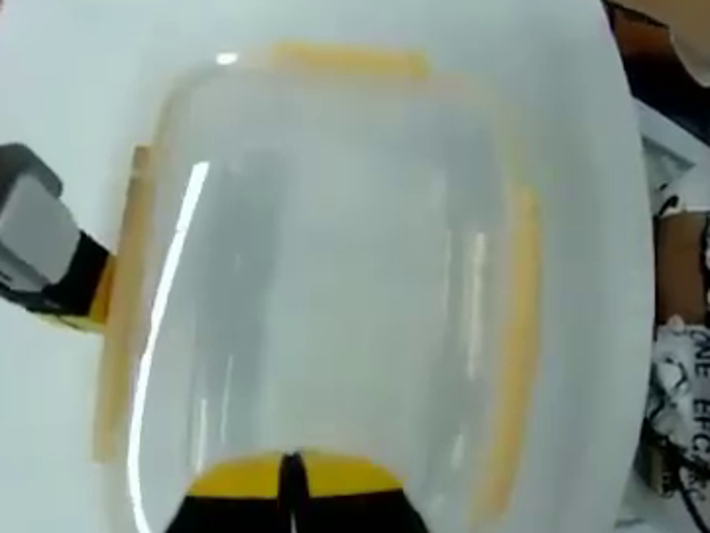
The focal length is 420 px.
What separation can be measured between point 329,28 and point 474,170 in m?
0.12

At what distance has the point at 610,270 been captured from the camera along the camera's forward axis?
216 millimetres

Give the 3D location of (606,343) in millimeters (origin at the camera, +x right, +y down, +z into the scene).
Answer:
(150, 44, 209)

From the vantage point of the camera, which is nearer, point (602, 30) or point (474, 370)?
point (474, 370)

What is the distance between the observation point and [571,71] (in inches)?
9.21

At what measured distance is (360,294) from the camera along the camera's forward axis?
0.664 ft

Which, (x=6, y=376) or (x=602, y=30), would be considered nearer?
(x=6, y=376)

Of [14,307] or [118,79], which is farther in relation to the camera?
[118,79]

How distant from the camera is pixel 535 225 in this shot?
0.21 m

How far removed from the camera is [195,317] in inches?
7.67

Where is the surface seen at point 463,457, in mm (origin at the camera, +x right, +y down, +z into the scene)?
(59, 98, 195)

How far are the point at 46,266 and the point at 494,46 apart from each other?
0.873 feet

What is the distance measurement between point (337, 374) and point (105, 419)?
0.421 feet

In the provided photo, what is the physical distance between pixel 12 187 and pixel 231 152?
0.471 ft

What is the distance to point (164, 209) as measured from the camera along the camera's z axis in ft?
0.66

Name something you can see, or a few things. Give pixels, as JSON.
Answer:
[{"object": "clear box", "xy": [317, 280]}]

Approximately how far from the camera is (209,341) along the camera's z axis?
0.636 feet

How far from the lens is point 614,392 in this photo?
0.676 feet
